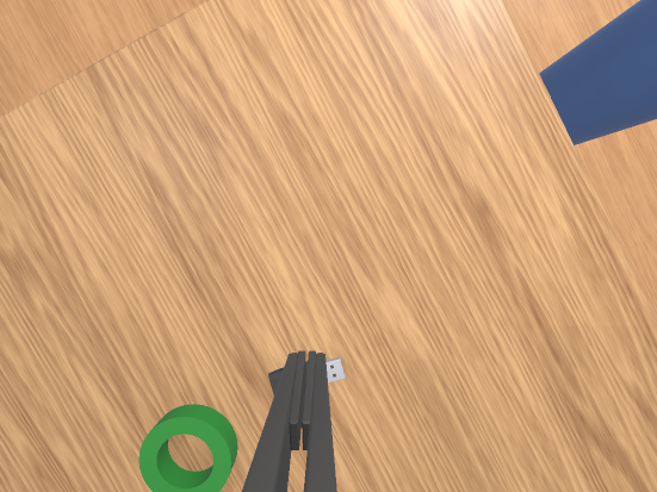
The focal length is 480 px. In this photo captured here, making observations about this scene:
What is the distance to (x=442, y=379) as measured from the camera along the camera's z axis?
0.283 m

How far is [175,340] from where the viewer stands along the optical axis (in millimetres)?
283

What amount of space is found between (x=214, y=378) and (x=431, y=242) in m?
0.151

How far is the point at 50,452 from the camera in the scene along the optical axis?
28.7 cm

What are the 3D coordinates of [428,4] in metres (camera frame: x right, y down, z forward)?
(0.056, -0.134, 0.272)

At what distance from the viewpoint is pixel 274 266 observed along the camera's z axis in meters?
0.280

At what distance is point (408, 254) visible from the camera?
0.279 metres

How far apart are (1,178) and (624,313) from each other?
14.52 inches

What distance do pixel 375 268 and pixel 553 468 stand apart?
0.163 meters

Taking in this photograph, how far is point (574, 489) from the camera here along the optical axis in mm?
285

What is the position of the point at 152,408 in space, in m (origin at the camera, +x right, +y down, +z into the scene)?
(-0.105, 0.097, 0.285)

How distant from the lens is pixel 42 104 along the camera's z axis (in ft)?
0.910

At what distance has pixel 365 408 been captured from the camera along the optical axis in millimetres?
284

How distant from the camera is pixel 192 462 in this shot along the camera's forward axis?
0.287 metres

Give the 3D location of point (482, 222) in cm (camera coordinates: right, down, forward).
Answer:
(8.9, -1.3, 27.8)
